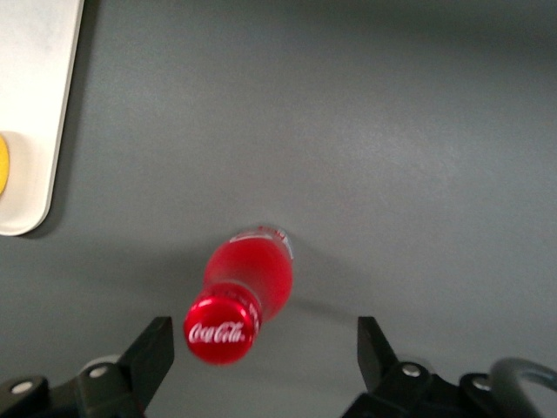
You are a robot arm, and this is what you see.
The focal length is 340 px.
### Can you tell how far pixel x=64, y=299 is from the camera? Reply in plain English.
In this image, the depth of pixel x=64, y=299 is roughly 12.0 inches.

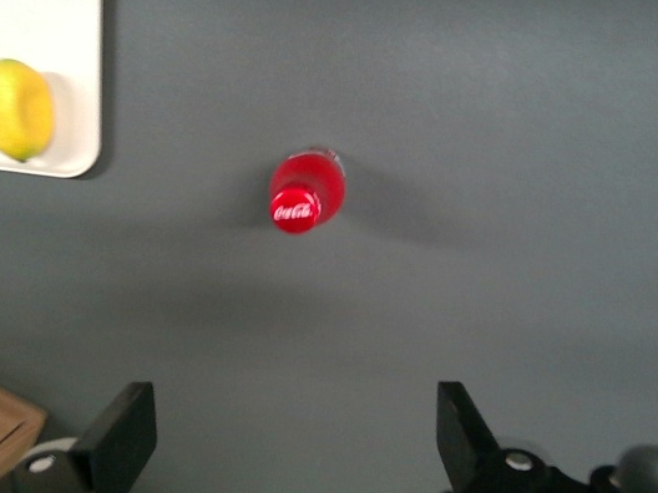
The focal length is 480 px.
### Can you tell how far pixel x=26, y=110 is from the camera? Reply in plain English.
In this image, the depth of pixel x=26, y=110 is roughly 15.1 inches.

